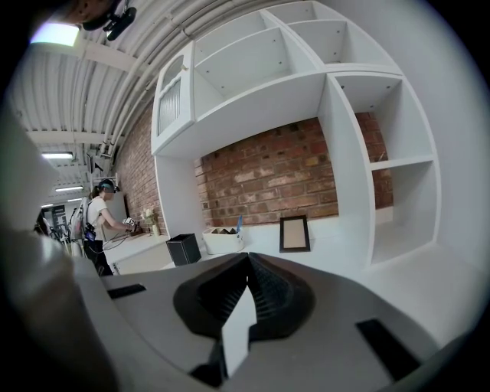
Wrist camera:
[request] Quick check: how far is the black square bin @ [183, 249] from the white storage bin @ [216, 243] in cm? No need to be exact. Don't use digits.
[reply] Fourteen centimetres.
